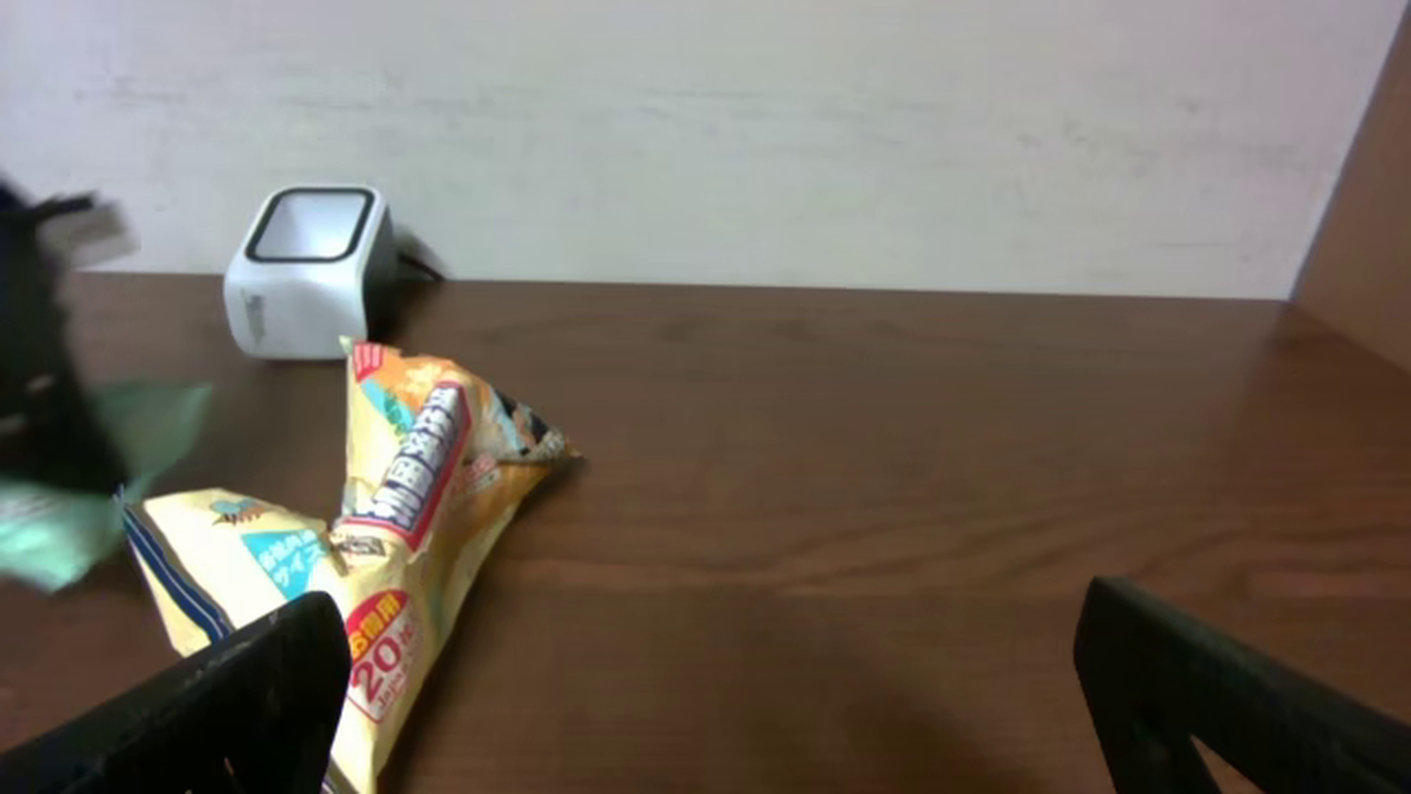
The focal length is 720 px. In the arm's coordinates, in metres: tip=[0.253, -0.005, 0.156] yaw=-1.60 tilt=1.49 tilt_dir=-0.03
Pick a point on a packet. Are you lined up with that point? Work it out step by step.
Packet: at (453, 448)
Going straight down, the gripper lands: below the picture
Gap right in the picture ≈ -0.098 m
Gap up in the picture ≈ 0.168 m
Picture right, in the arm's axes = (cos(yaw), sin(yaw)) = (cos(-1.60), sin(-1.60)) = (-0.029, -1.000)
Picture up, in the arm's axes = (-sin(yaw), cos(yaw)) = (1.000, -0.029)
Move = gap right × picture right + gap up × picture up = -0.098 × (-0.029, -1.000) + 0.168 × (1.000, -0.029) = (0.171, 0.093) m
Goal = tip + move = (0.253, -0.005) + (0.171, 0.093) = (0.424, 0.088) m
Distance to move = √(0.171² + 0.093²) = 0.195 m
Lined up (within 0.02 m)? 0.195 ≥ 0.02, so no
